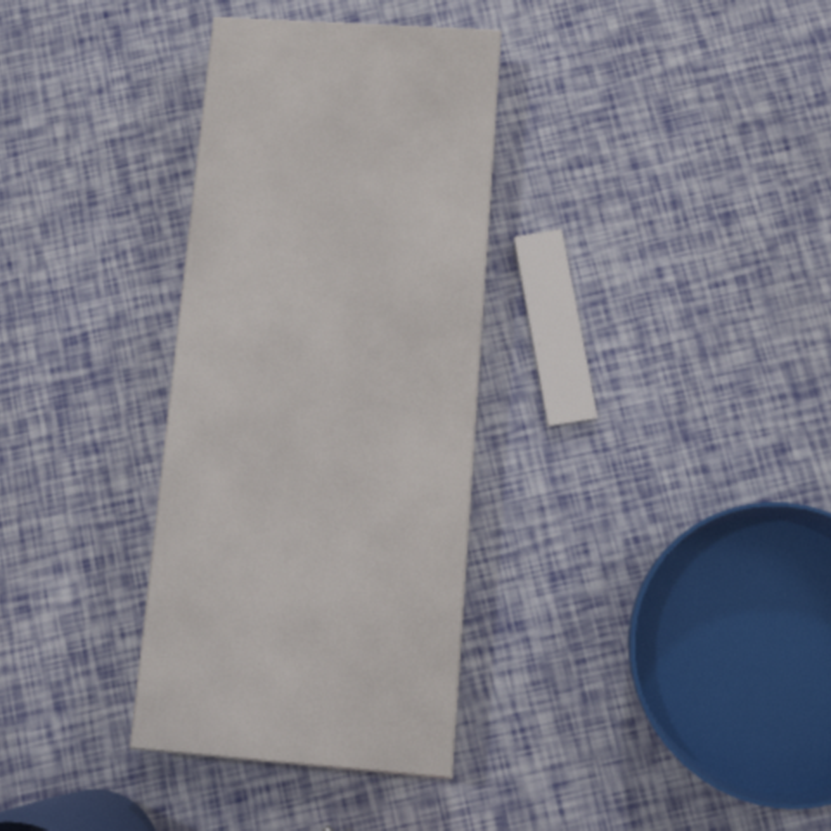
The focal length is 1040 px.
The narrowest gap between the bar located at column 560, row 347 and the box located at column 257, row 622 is 1.0 cm.
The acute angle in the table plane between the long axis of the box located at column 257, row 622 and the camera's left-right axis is 86°.
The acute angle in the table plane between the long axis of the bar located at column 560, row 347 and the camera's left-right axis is 81°.
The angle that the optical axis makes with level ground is 80°.
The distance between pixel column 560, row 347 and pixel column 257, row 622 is 13.8 cm.
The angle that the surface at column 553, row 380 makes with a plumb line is 90°.
